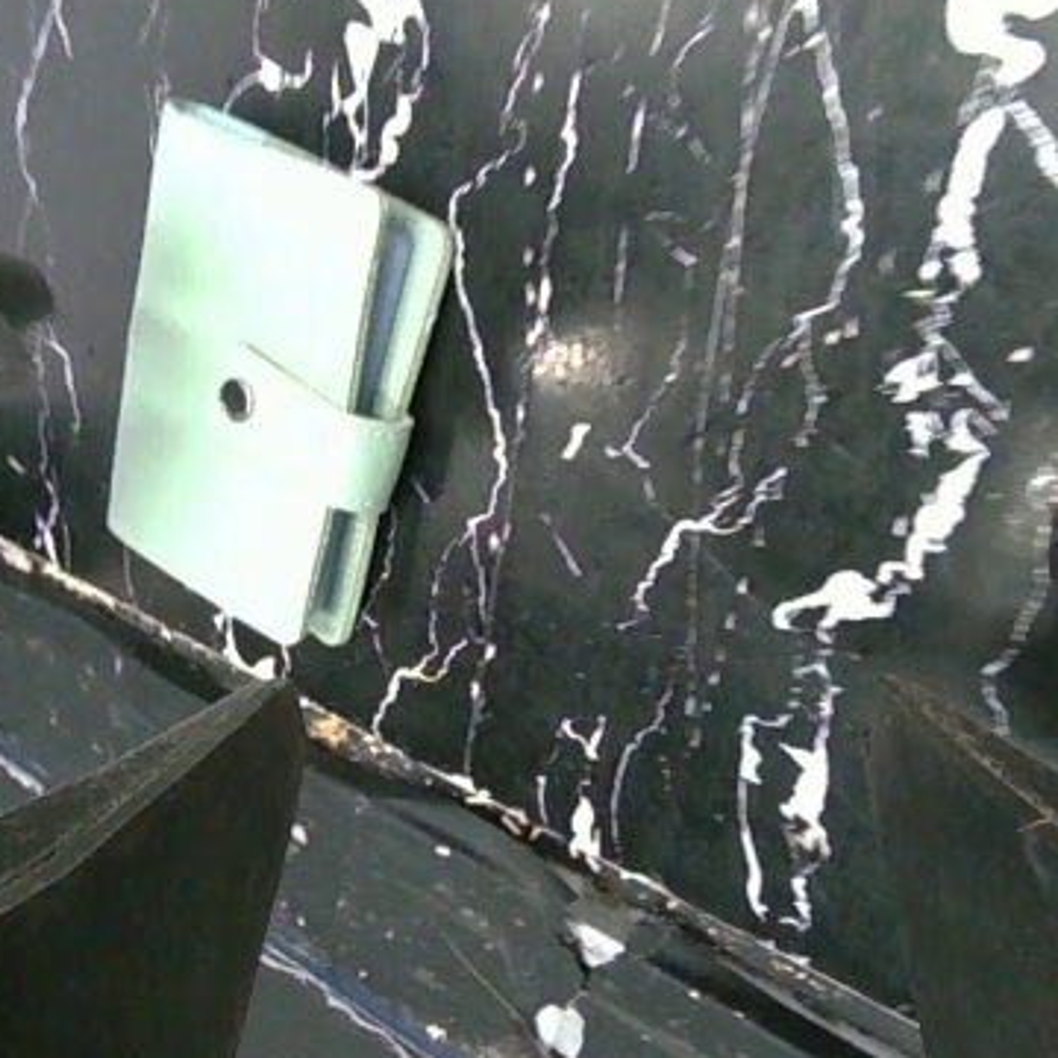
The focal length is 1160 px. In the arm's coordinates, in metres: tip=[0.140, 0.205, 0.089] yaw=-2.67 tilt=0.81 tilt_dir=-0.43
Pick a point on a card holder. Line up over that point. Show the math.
Card holder: at (286, 298)
Spot straight below the gripper: (815, 581)
Gap right in the picture ~ -0.113 m
Gap up in the picture ~ 0.049 m
Picture right, in the arm's axes = (cos(yaw), sin(yaw)) = (cos(-2.67), sin(-2.67)) = (-0.891, -0.454)
Picture up, in the arm's axes = (-sin(yaw), cos(yaw)) = (0.454, -0.891)
Move = gap right * picture right + gap up * picture up = -0.113 * (-0.891, -0.454) + 0.049 * (0.454, -0.891) = (0.123, 0.008) m
New position = tip + move = (0.140, 0.205) + (0.123, 0.008) = (0.263, 0.213) m
Length of the move = sqrt(0.123**2 + 0.008**2) = 0.123 m
Already lined up (within 0.02 m)? 0.123 >= 0.02, so no
